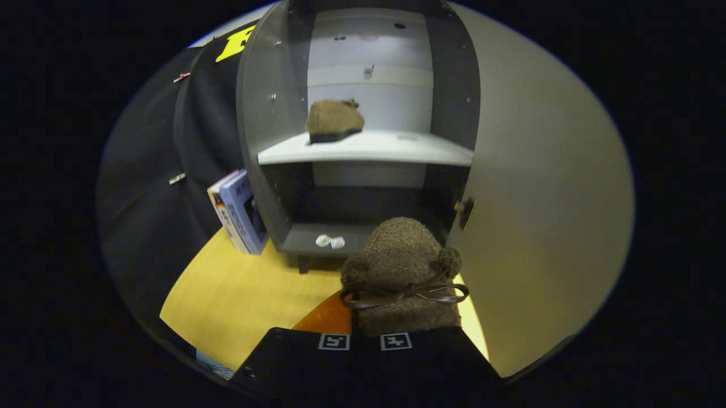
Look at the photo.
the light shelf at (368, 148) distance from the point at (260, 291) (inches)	17.2
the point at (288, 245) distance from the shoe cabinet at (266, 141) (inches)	9.0
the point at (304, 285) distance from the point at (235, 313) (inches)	8.1
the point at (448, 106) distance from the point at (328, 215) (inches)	15.8
